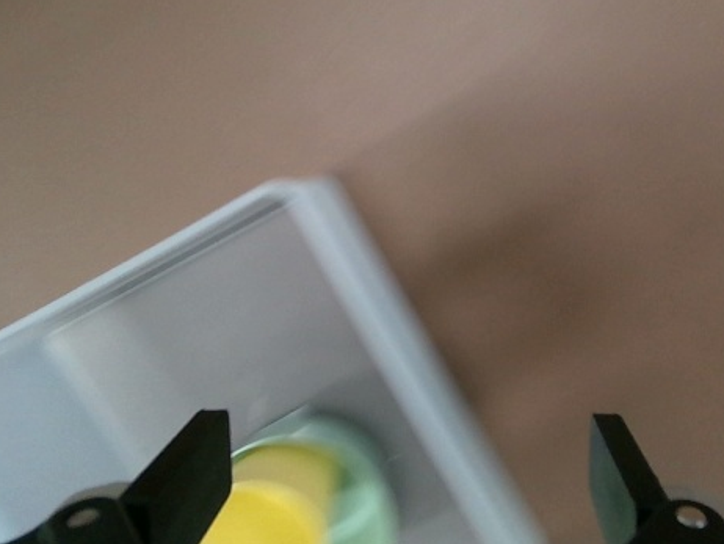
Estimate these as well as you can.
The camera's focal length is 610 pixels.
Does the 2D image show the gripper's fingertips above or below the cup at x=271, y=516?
above

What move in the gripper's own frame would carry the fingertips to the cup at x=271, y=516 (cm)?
left 7.2, down 9.6, forward 10.5

